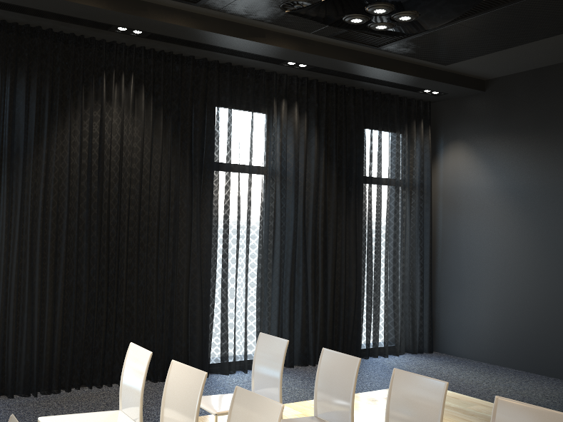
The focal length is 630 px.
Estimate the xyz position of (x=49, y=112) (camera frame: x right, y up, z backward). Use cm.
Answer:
(-219, 93, -589)

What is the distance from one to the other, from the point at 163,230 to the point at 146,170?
0.65 meters

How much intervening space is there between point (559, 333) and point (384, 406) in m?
2.70

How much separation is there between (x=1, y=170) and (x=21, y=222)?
527mm

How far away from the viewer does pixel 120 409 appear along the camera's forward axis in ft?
12.7

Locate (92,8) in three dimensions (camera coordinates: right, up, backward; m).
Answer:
(-1.66, 1.79, -5.48)

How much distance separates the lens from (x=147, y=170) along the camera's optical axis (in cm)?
648

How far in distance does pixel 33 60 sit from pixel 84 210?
1495 mm

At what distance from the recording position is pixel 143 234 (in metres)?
6.48

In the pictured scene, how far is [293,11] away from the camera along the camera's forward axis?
4.95 metres

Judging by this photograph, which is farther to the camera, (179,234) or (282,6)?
(179,234)

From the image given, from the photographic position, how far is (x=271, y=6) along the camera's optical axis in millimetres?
5796

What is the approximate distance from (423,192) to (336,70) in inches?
88.9

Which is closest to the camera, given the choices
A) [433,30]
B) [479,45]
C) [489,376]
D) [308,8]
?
[308,8]

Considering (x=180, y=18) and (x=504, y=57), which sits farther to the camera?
(x=504, y=57)

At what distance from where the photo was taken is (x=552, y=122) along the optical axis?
7.56 meters

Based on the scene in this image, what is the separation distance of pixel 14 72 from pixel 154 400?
10.9 ft

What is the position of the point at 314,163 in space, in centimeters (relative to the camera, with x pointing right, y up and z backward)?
(40, 57, -766)

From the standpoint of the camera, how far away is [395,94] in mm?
8625

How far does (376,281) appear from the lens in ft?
26.9

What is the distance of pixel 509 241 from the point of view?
799cm

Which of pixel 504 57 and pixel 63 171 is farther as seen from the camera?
pixel 504 57

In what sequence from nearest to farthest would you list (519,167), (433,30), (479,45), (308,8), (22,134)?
1. (308,8)
2. (22,134)
3. (433,30)
4. (479,45)
5. (519,167)
